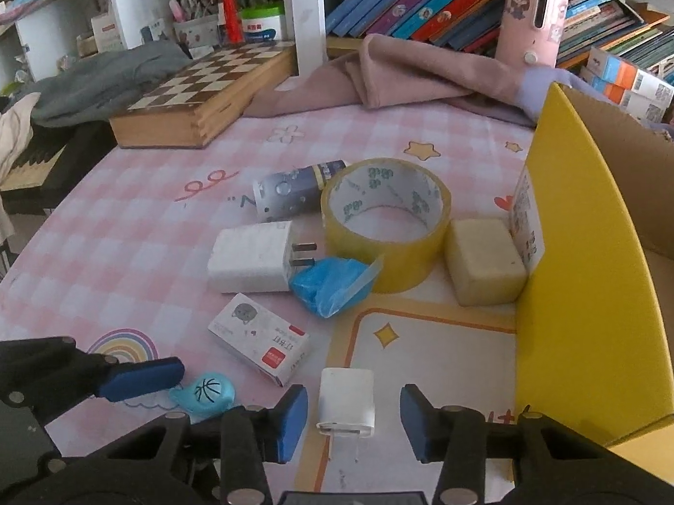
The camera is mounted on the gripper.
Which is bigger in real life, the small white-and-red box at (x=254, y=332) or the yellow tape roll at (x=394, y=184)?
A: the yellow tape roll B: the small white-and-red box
A

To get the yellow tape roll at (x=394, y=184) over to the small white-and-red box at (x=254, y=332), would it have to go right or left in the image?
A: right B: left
B

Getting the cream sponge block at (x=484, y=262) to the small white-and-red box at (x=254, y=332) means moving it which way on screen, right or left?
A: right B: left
B

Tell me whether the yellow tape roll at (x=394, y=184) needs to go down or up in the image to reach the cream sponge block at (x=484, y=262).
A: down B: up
A

